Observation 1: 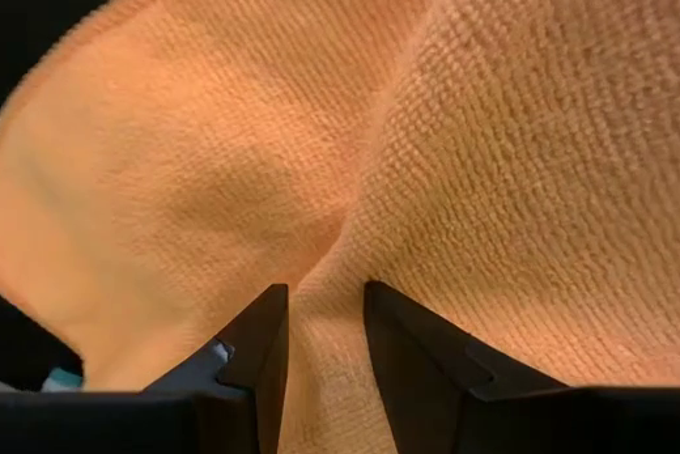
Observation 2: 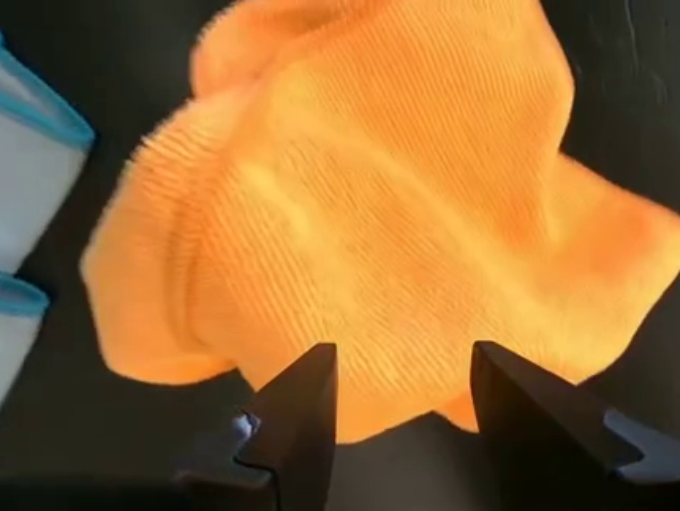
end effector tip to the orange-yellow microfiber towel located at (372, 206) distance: 7.0cm
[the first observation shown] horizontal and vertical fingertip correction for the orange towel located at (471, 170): Right by 2.8cm, then up by 3.6cm
